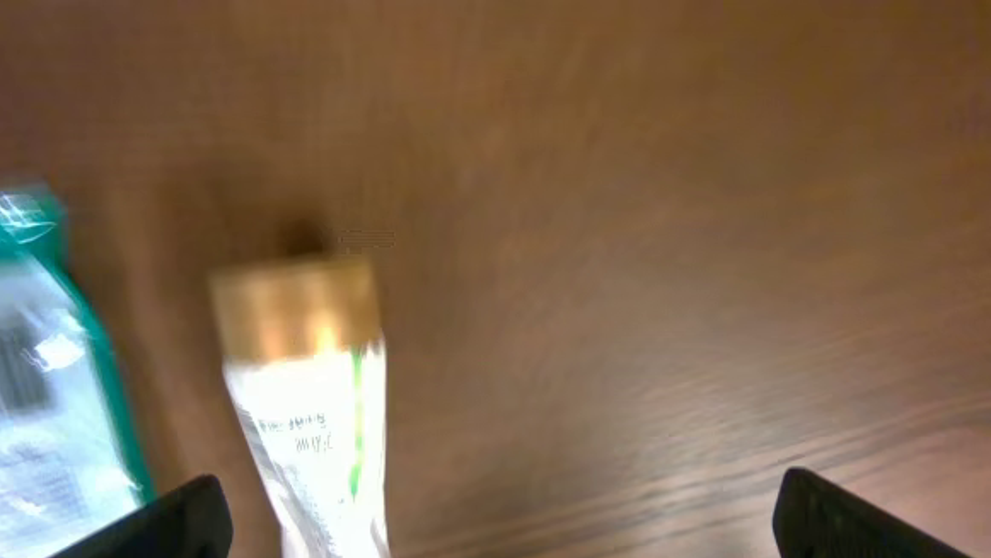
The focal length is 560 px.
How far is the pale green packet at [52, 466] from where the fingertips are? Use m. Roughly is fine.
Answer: approx 0.16 m
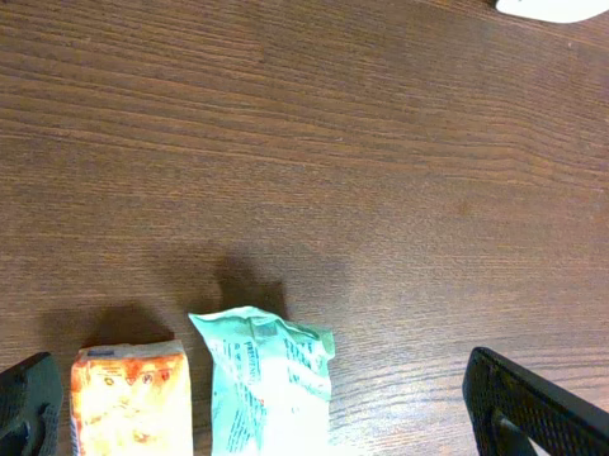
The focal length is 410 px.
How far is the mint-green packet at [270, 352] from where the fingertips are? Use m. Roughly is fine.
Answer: approx 0.10 m
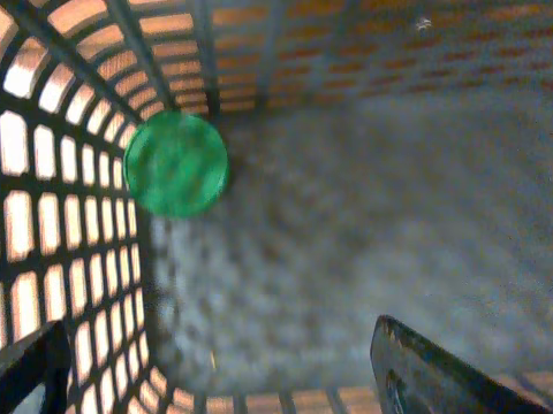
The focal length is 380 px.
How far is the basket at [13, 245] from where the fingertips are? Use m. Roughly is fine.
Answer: approx 0.11 m
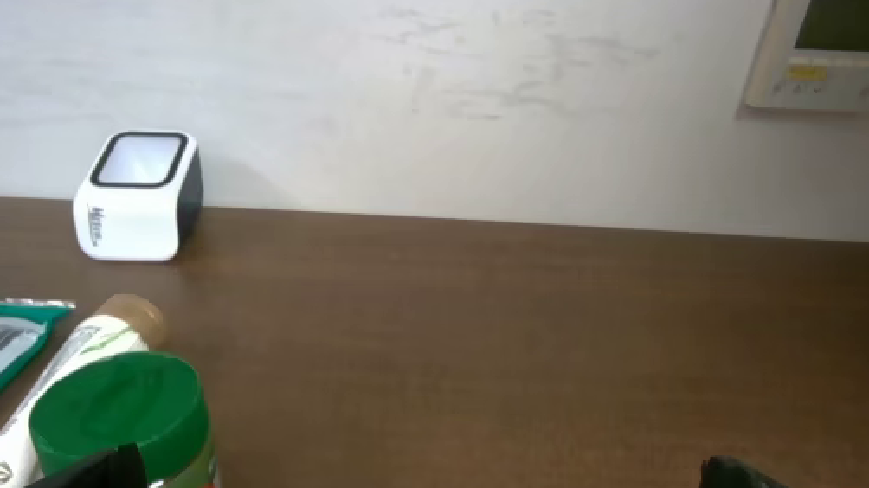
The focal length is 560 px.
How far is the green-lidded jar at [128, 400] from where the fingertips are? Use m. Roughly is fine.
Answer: approx 0.18 m
